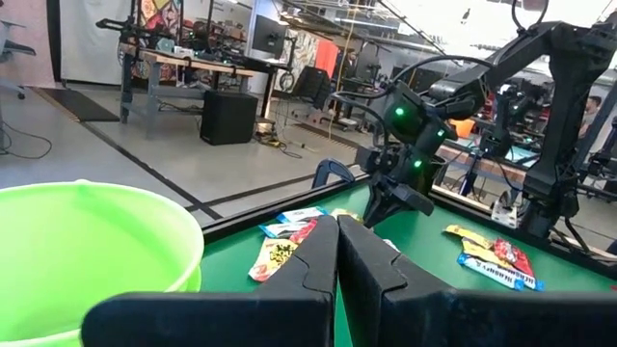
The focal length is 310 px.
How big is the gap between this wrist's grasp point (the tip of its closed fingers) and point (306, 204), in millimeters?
461

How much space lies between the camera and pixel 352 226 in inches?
3.73

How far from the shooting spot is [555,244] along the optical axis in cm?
62.9

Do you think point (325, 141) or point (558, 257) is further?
point (325, 141)

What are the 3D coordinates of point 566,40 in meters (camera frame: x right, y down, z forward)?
(0.401, -0.212, 0.484)

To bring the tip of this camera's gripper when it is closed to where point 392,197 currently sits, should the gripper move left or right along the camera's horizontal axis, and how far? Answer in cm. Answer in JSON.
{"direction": "right", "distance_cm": 12.2}

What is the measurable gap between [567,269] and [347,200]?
423 millimetres

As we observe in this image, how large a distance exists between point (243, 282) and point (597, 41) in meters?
0.628

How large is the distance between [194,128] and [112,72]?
5.987ft

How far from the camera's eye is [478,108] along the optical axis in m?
0.473

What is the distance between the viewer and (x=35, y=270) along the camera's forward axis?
0.746ft

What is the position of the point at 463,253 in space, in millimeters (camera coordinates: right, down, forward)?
(255, 130, 520)

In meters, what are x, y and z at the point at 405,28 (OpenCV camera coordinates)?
(1.531, -2.389, 5.013)

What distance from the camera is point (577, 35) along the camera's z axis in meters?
0.482

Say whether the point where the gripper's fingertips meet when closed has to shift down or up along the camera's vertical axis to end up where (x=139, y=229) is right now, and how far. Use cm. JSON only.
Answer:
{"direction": "down", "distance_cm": 2.4}

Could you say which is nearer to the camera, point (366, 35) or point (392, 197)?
point (392, 197)

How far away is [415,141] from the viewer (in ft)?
1.617

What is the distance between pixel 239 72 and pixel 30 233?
3.843m

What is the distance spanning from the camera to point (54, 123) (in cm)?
309.6

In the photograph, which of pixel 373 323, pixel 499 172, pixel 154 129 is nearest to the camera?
pixel 373 323

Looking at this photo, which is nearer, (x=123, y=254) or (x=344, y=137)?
(x=123, y=254)

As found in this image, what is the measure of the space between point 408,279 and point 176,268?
8.39 inches

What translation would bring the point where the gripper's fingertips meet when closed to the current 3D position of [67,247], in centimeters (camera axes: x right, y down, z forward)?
(-19.8, 3.6, 13.0)

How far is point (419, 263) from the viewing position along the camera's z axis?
1.544 feet

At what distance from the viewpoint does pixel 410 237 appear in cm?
54.6

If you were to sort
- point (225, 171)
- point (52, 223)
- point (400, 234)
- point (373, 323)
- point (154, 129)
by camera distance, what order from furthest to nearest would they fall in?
1. point (154, 129)
2. point (225, 171)
3. point (400, 234)
4. point (52, 223)
5. point (373, 323)

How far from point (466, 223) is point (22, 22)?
16.894 ft
